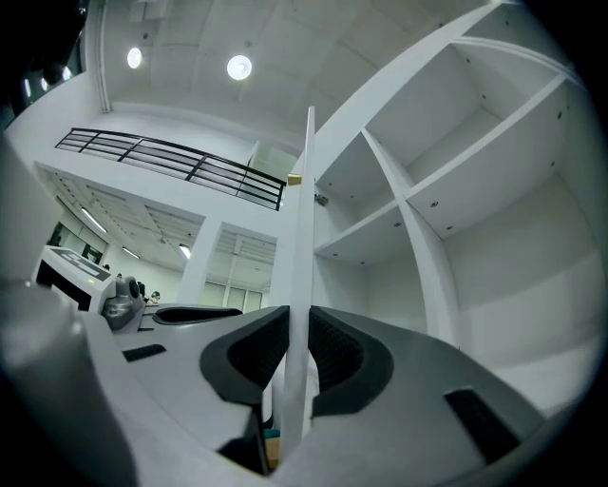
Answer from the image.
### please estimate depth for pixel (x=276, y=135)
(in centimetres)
I'd say 304.6 centimetres.

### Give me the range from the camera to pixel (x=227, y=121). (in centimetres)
Somewhere near 259.3 centimetres.

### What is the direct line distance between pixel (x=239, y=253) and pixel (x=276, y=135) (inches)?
I'd say 114.4 inches.

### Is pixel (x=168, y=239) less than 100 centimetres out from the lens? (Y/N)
N

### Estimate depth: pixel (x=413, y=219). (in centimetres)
I'd say 18.8 centimetres.

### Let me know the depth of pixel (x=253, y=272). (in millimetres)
The camera is 3651 millimetres from pixel (x=253, y=272).

